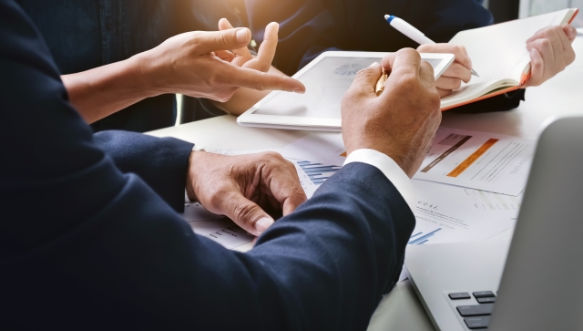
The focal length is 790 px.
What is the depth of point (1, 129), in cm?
49.0
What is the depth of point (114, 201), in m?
0.51
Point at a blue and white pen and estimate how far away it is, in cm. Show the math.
Pixel: (412, 32)
Edges: (384, 15), (479, 76)
Apparent size = √((479 − 384)² + (76 − 15)²) = 113 px
Real size ≈ 13.9 cm
Depth = focal length × real size / apparent size = 790 × 13.9 / 113 = 97.2 cm
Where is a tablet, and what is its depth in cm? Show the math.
Pixel: (322, 92)
Edges: (239, 123), (452, 54)
Apparent size = √((452 − 239)² + (123 − 54)²) = 224 px
Real size ≈ 26.7 cm
Depth = focal length × real size / apparent size = 790 × 26.7 / 224 = 94.2 cm
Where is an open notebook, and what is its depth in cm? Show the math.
Pixel: (499, 56)
Edges: (441, 108), (576, 9)
Apparent size = √((576 − 441)² + (108 − 9)²) = 167 px
Real size ≈ 21.2 cm
Depth = focal length × real size / apparent size = 790 × 21.2 / 167 = 100.3 cm
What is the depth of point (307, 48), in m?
1.17
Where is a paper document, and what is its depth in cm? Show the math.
Pixel: (478, 160)
Edges: (425, 158), (530, 163)
Apparent size = √((530 − 425)² + (163 − 158)²) = 105 px
Real size ≈ 11.2 cm
Depth = focal length × real size / apparent size = 790 × 11.2 / 105 = 84.3 cm
